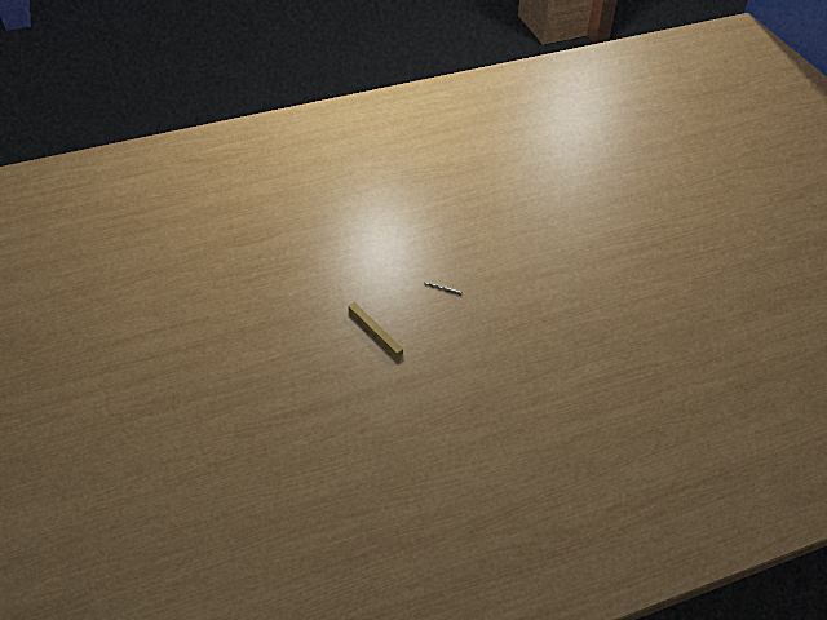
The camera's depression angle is 50°.
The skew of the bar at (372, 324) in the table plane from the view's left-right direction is 50°.
